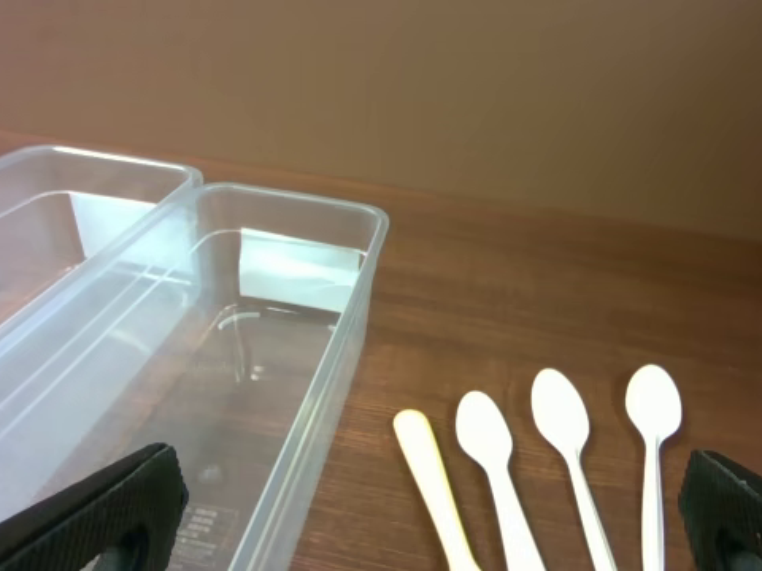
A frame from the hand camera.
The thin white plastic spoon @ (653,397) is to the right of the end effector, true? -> Yep.
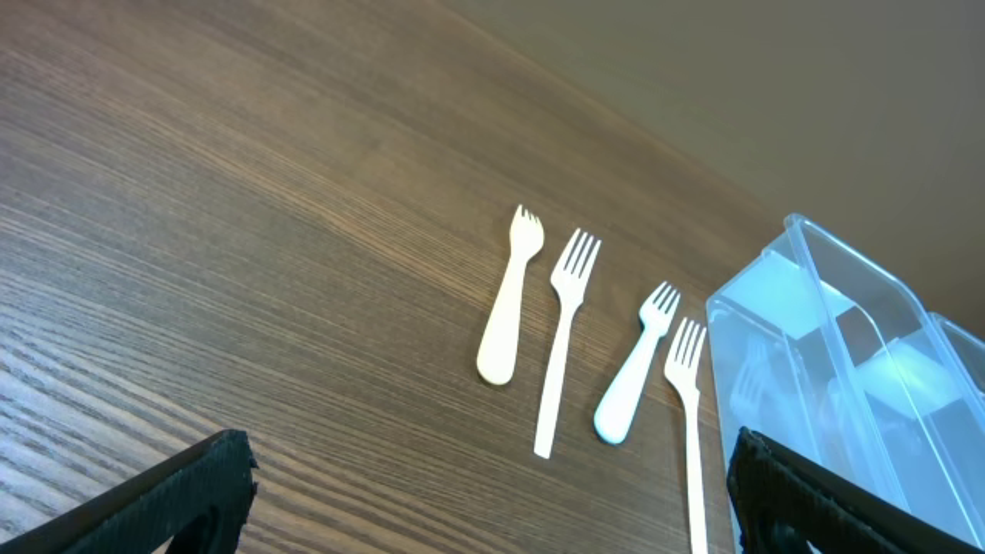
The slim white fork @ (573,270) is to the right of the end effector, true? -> Yep.
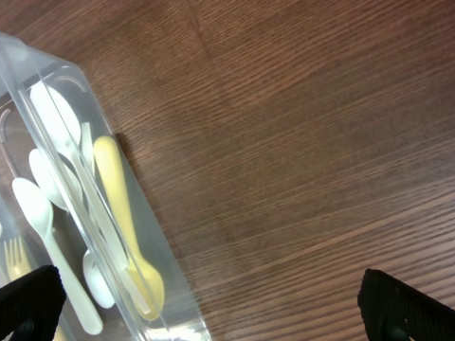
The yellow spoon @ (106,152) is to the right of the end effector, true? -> Nope.
